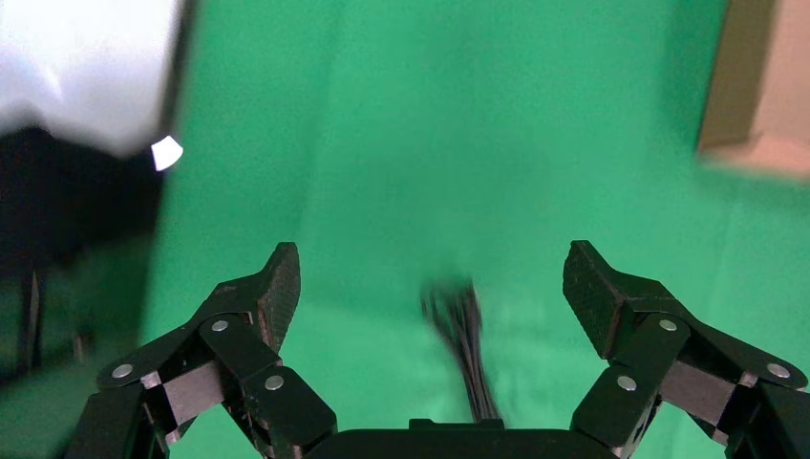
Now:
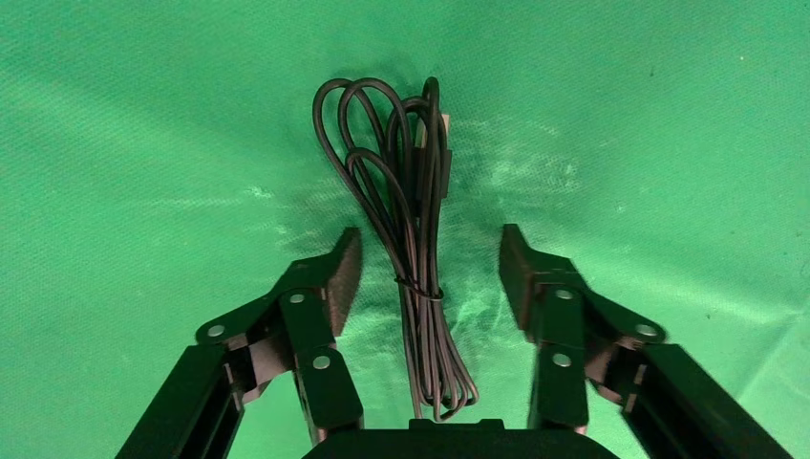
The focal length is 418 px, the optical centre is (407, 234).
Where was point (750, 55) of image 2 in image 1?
[607, 232]
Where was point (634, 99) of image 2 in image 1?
[557, 259]
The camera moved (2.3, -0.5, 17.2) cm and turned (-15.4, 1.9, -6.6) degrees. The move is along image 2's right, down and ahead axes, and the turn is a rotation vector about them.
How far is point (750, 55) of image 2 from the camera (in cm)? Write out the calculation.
In image 1: (607, 232)
Lens distortion: small
Without the rotation = (607, 232) rotated by (15.4, -1.9, 6.6) degrees = (601, 141)
Parallax in x = 601 - 750 = -149 px
Pixels from centre = 601 - 407 = 194 px
Depth = (focal length * move right - pixels from centre * move ahead) / parallax = (418 * 2.3 - 194 * 17.2) / (-149) = (961.4 - 3336.8) / (-149) = -2375.4 / (-149) = 15.9 cm
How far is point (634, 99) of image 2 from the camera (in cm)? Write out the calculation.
In image 1: (557, 259)
Lens distortion: small
Without the rotation = (557, 259) rotated by (15.4, -1.9, 6.6) degrees = (546, 163)
Parallax in x = 546 - 634 = -88 px
Pixels from centre = 546 - 407 = 139 px
Depth = (focal length * move right - pixels from centre * move ahead) / parallax = (418 * 2.3 - 139 * 17.2) / (-88) = (961.4 - 2390.8) / (-88) = -1429.4 / (-88) = 16.2 cm
